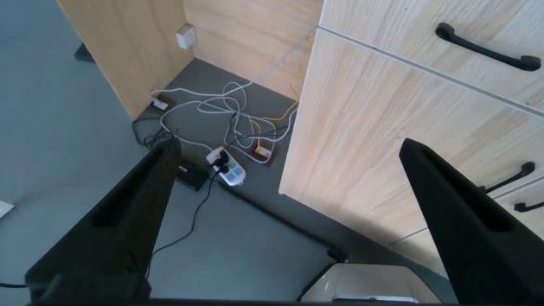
Depth to the power strip, please. Use m. If something is missing from the image, reply "None". Answer: 1.08
